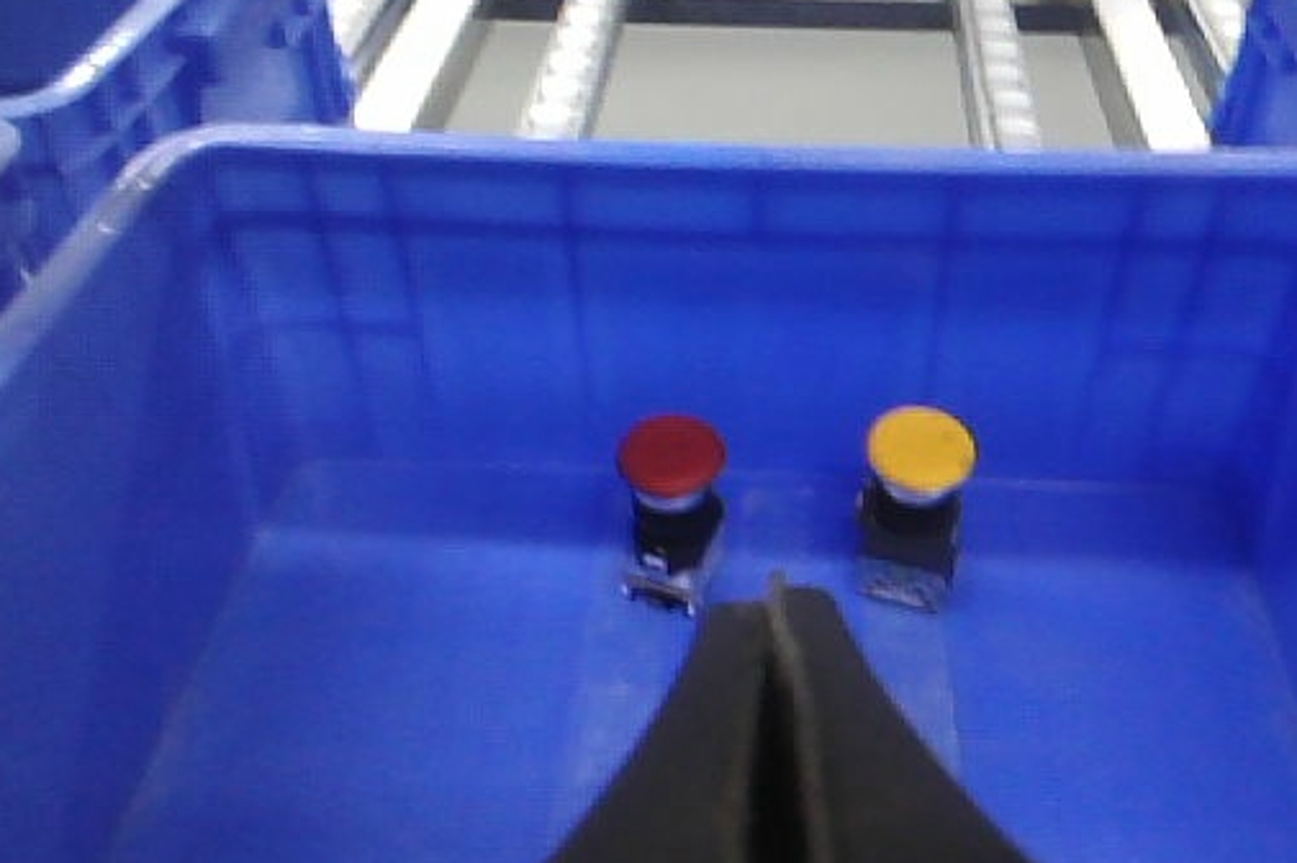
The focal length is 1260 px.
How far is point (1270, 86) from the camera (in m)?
0.689
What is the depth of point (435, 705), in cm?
46.2
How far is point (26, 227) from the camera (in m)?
0.460
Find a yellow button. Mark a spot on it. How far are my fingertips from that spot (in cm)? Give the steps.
Where the fingertips would meet: pixel (776, 693), depth ~ 11.7 cm
Yellow button: pixel (920, 450), depth ~ 45.2 cm
Forward = object depth - fingertip depth = 45.2 - 11.7 = 33.5 cm
Right of the fingertips ~ 6.0 cm
Down from the fingertips ~ 0.6 cm
Total distance = sqrt(forward**2 + right**2 + down**2) = sqrt(33.5**2 + 6.0**2 + 0.6**2) = 34.0 cm
